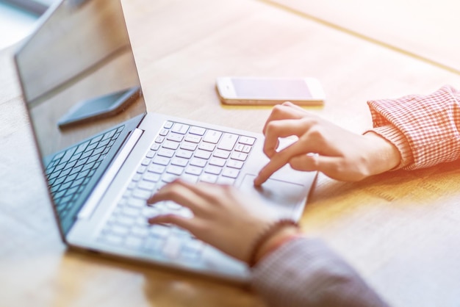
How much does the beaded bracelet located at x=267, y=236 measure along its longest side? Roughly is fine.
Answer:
6 cm.
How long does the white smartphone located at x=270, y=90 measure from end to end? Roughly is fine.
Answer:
14 cm.
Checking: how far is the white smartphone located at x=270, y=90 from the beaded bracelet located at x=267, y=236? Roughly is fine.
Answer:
34 cm.
